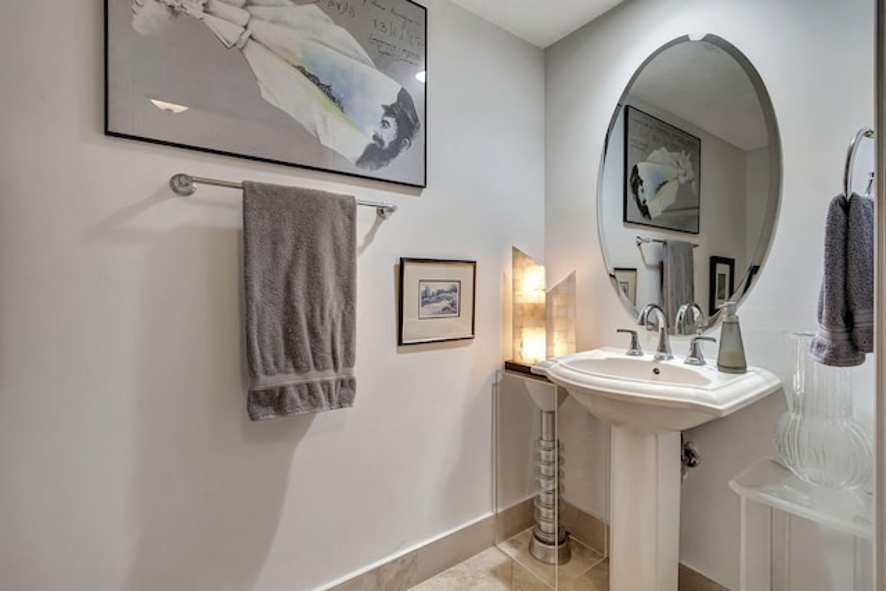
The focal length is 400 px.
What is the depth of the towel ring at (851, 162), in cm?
92.1
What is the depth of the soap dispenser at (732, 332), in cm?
124.8
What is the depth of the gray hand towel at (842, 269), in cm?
89.0
